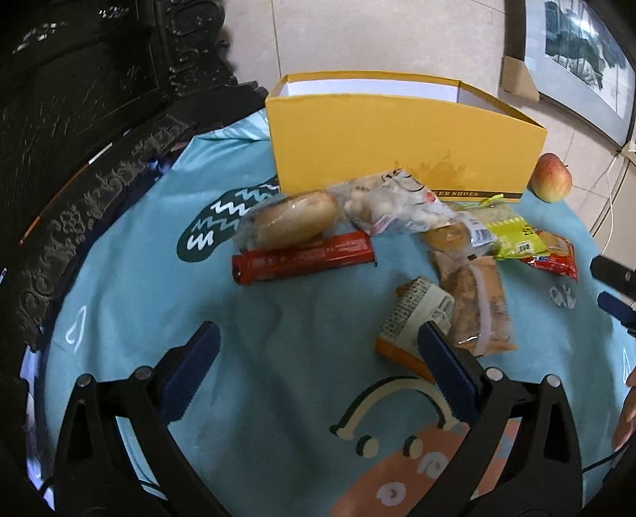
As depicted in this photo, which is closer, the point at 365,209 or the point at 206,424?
the point at 206,424

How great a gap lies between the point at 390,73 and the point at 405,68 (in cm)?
8.3

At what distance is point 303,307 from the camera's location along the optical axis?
0.183 meters

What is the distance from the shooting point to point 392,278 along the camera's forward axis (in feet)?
0.637

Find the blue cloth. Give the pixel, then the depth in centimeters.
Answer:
(158,302), 19.1 centimeters

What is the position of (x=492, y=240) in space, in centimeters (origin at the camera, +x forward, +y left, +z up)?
(17.8, -15.8, 1.2)

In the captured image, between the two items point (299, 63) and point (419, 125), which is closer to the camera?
point (419, 125)

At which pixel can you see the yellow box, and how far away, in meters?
(402, 139), 0.198 meters

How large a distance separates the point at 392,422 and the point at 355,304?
0.091 m

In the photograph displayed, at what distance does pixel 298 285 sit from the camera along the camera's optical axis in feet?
0.644

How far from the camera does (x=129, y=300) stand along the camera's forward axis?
18.8 cm

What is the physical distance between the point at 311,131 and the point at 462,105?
145 mm

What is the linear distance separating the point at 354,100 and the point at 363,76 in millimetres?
230

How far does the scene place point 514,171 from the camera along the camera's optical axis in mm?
213

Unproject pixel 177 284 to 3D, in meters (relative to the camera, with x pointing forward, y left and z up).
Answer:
(0.204, 0.132, -0.029)

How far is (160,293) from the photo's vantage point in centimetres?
19.7

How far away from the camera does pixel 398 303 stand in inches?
6.04

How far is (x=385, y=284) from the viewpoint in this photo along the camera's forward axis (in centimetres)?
19.1

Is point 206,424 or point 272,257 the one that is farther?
point 272,257
